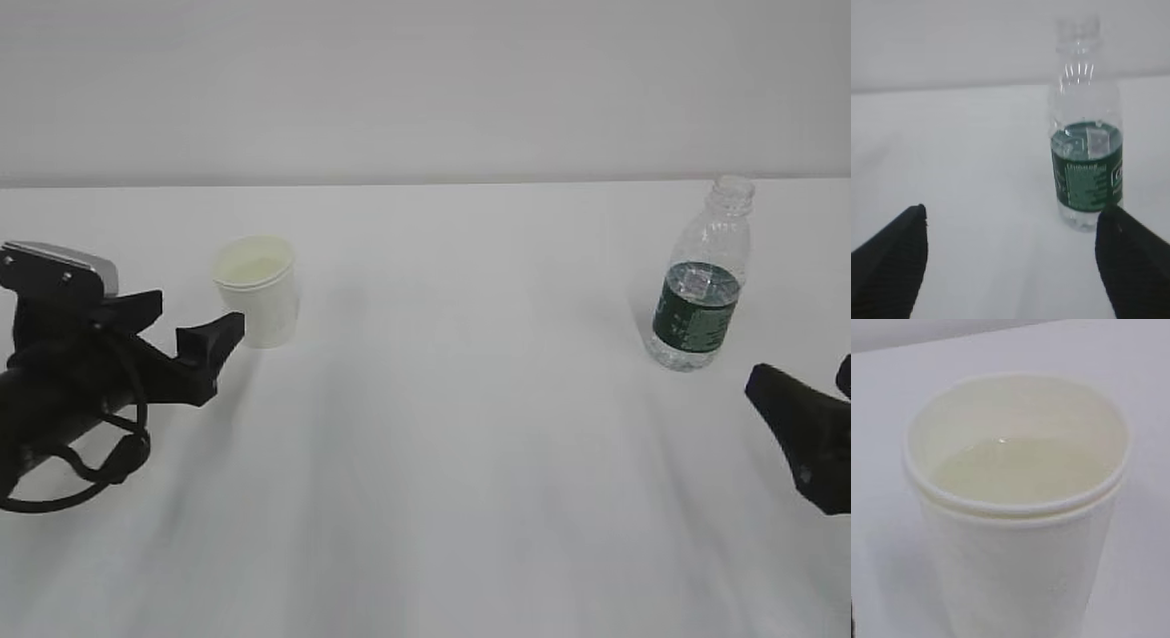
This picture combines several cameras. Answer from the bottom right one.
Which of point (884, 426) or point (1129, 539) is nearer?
point (1129, 539)

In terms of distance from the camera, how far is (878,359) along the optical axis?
1.350ft

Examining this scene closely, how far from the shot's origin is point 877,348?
445 mm

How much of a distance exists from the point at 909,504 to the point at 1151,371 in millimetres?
203

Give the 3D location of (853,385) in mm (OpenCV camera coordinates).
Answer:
(-104, -61, 381)

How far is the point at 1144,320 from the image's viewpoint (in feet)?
1.51

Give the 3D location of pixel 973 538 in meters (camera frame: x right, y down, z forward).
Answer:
(-0.011, 0.018, 0.172)

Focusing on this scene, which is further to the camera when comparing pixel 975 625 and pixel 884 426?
pixel 884 426

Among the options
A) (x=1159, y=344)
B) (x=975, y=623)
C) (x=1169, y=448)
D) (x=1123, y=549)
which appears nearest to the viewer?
(x=975, y=623)

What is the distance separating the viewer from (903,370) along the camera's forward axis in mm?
399

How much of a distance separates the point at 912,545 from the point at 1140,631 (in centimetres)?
10.9

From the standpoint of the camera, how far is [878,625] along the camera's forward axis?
23.0 cm

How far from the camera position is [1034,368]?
1.319 ft

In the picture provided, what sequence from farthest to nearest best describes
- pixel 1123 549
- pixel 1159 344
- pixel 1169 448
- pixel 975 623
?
pixel 1159 344 → pixel 1169 448 → pixel 1123 549 → pixel 975 623

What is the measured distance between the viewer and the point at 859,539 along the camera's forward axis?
268 mm

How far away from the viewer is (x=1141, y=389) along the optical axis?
1.236ft

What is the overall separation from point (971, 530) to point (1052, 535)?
2.5 centimetres

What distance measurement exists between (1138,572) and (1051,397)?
0.295ft

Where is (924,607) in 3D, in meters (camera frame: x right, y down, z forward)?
(-0.036, 0.053, 0.238)

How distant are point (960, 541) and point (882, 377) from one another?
24.2 cm

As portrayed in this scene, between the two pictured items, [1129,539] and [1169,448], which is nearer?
[1129,539]

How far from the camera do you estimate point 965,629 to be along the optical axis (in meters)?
0.21

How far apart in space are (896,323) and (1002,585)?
0.31 m
